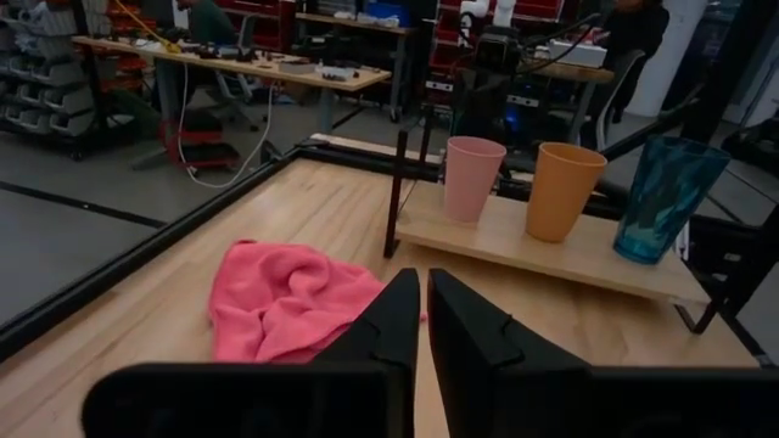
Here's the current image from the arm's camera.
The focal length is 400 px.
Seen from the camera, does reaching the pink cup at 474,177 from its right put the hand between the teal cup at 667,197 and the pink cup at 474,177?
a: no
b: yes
b
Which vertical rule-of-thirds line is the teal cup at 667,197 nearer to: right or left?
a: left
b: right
b
